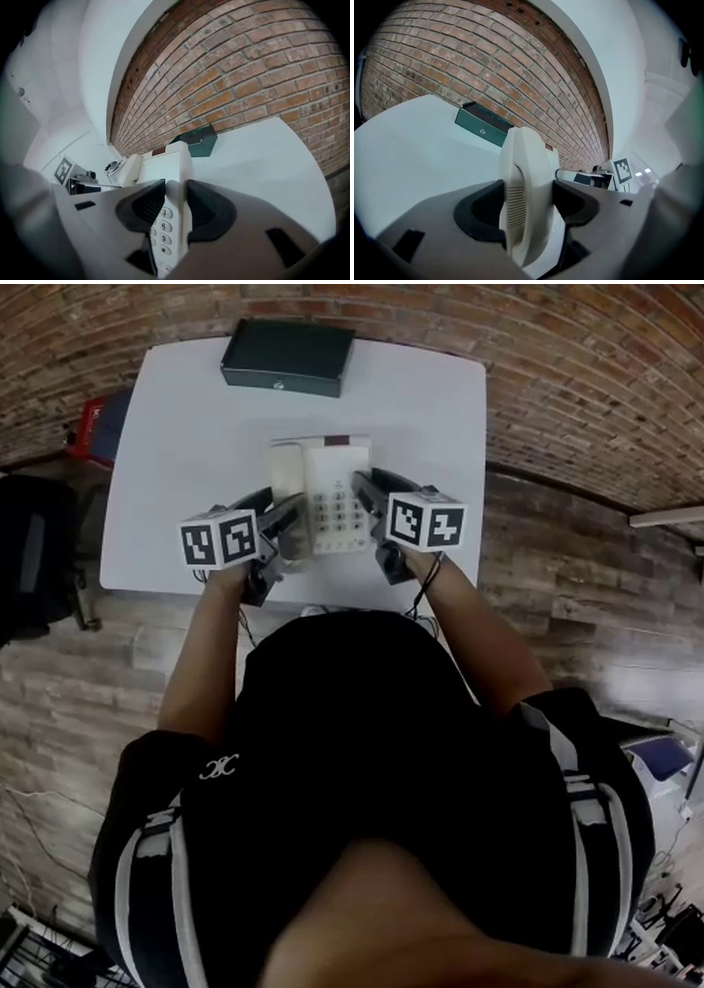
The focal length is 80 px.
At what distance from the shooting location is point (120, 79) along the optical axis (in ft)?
1.60

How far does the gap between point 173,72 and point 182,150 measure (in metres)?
0.44

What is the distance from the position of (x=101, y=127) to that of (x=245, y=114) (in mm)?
2095

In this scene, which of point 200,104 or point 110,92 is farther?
point 110,92

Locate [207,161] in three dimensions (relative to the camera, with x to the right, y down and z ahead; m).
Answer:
(0.124, 0.083, 0.308)

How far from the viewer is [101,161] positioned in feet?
6.46

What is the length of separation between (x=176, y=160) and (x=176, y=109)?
0.42m

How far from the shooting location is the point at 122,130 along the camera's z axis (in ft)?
3.66

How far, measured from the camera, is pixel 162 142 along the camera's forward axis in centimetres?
74.8

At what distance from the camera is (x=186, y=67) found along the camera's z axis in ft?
1.05

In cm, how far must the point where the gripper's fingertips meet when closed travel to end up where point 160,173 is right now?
2.7

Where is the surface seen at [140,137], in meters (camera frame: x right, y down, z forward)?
(-0.414, -0.034, 0.919)

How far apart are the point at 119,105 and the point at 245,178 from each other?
1132 mm

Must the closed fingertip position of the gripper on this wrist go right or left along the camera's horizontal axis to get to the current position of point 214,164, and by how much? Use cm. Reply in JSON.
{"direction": "right", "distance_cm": 14.3}

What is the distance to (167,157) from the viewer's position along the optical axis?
0.13 metres

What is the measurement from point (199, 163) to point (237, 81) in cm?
37.9

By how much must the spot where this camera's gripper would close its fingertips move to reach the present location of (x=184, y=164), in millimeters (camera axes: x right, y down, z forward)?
(19, -18, 6)

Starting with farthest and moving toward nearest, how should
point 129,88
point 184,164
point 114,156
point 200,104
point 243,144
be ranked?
point 114,156 > point 129,88 > point 200,104 > point 243,144 > point 184,164

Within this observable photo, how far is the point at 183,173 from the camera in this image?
0.11 m

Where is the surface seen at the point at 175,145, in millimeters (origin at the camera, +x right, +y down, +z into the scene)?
(-2, 8, 132)

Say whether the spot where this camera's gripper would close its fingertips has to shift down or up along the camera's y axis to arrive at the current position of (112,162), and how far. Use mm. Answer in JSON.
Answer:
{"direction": "down", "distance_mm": 495}

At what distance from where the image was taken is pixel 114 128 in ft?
4.29

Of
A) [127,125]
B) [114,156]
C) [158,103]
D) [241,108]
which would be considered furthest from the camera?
[114,156]

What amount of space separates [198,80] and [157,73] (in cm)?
25.0

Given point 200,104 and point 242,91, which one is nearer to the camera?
point 242,91

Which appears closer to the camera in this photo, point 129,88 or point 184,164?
point 184,164

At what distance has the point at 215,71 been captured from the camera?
0.894 feet
